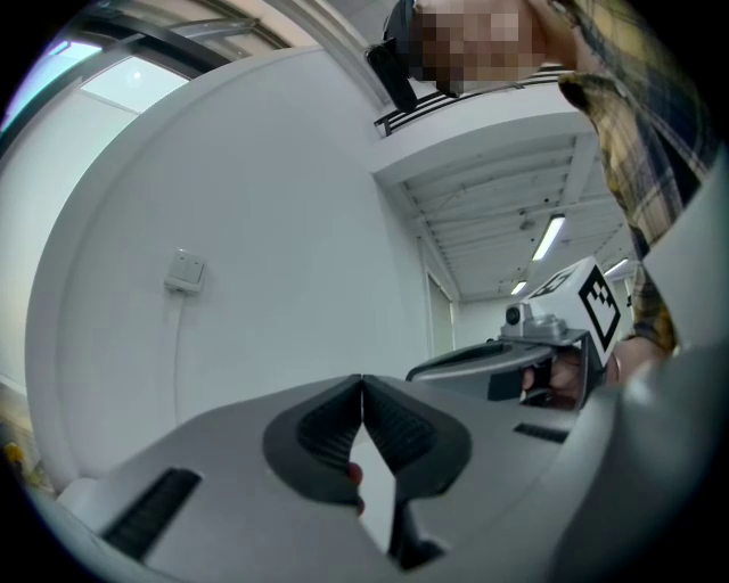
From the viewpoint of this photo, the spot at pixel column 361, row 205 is 1.077 m away.
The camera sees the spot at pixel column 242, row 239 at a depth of 0.440 m.
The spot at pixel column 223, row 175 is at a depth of 0.389 m.
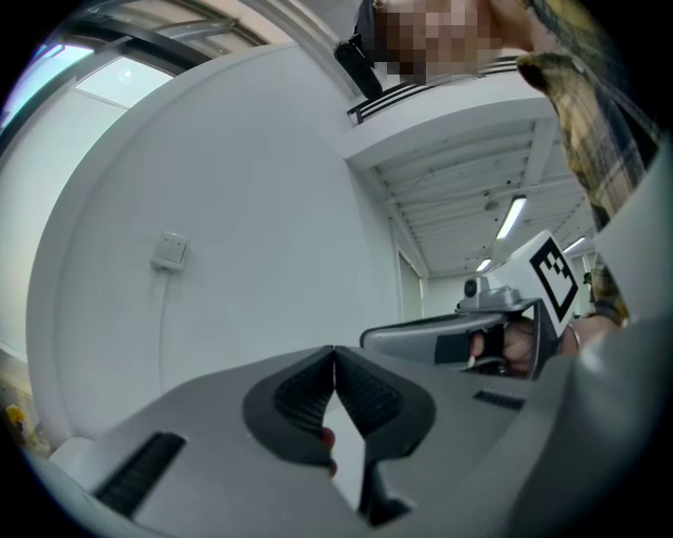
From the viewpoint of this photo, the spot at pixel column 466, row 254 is 3.640 m away.
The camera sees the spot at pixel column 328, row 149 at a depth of 1.101 m.
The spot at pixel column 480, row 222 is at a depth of 2.339 m.
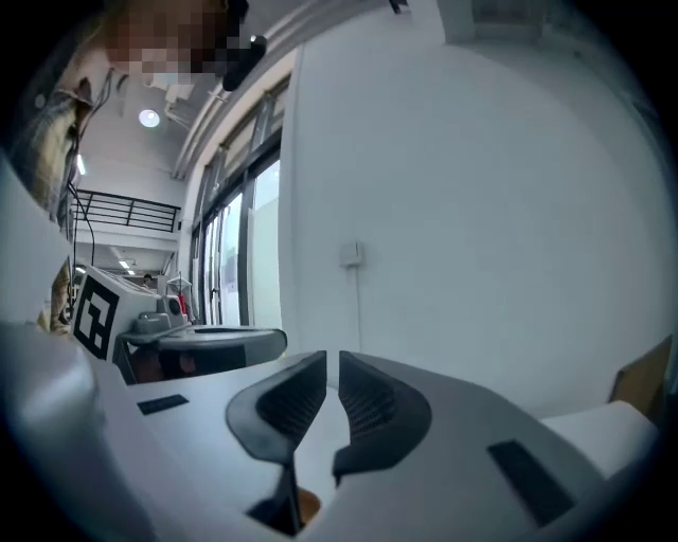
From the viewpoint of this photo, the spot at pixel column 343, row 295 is 0.588 m away.
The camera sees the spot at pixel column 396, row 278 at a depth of 0.496 m.
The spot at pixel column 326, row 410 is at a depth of 0.418 m.
